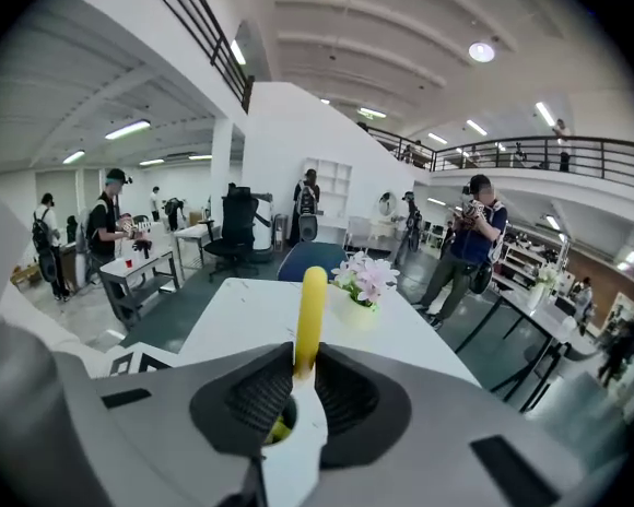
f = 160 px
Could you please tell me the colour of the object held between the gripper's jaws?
The object held between the jaws is yellow.
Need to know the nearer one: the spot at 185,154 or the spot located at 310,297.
the spot located at 310,297
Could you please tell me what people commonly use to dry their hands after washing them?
A towel
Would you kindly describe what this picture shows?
A gripper holds a slim yellow object over a white table with a pot of pink and white flowers, in a large white-walled room where several people stand around other tables beneath a railed upper level.
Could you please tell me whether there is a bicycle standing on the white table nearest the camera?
No, there is no bicycle on that table.
